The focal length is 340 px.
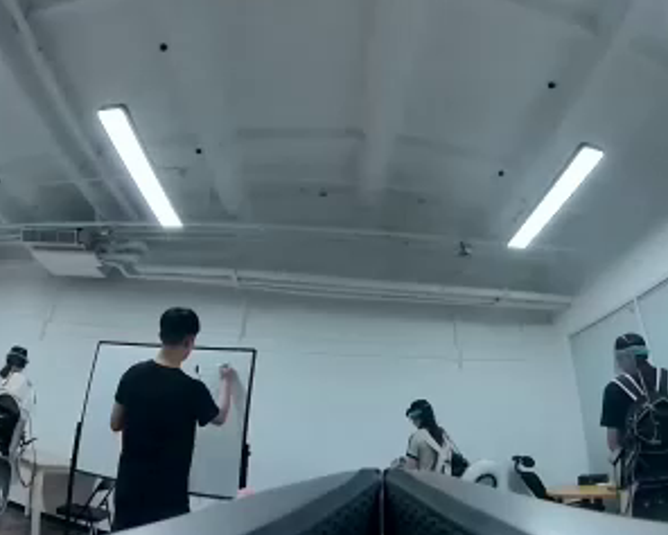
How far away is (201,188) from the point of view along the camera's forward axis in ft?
13.256

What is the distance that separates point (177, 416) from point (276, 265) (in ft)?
9.305

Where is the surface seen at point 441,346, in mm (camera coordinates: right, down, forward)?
(1284, 946, 3875)

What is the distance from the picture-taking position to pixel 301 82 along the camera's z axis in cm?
289.4

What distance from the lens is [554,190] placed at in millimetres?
2324

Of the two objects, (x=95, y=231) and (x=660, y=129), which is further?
(x=95, y=231)

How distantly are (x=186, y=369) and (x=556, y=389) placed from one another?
4.033m

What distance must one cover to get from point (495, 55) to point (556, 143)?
3.941ft

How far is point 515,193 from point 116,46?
14.119 feet

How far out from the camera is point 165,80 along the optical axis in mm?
2839

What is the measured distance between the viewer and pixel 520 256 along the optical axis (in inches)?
162.91

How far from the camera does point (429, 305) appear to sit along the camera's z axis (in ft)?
13.708

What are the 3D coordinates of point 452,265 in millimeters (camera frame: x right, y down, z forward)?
(1530, -48, 4246)

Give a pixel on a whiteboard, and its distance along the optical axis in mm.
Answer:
[222,457], 1830 mm

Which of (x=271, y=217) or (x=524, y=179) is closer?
(x=524, y=179)

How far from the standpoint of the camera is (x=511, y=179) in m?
3.528

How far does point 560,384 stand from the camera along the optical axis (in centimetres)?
349.8

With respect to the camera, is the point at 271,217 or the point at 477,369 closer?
the point at 477,369
